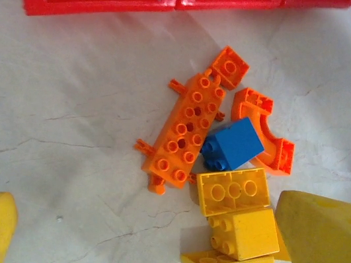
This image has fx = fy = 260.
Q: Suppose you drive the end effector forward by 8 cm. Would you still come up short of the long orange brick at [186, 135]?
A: Yep.
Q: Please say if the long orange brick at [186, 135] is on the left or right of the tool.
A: Right.
